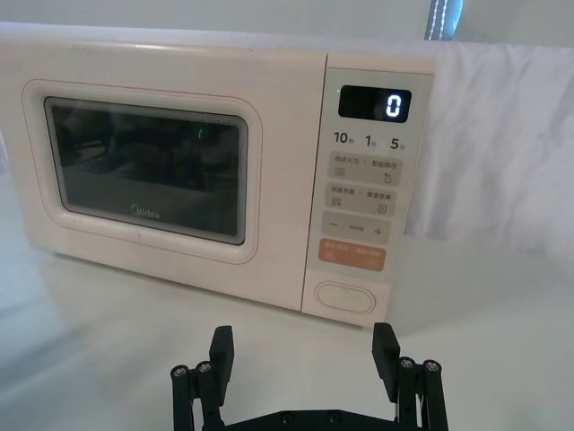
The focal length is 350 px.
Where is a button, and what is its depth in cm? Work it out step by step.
Pixel: (345, 294)
Opposite edges: (314, 291), (375, 304)
Span in pixels = √((375 − 314)² + (304 − 291)²) = 62 px
Actual span ≈ 5.8 cm
Depth = focal length × actual span ÷ span in pixels = 350 × 5.8 ÷ 62 = 32.7 cm
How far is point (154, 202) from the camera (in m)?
0.365
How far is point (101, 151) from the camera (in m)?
0.356
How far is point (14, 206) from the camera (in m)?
0.563
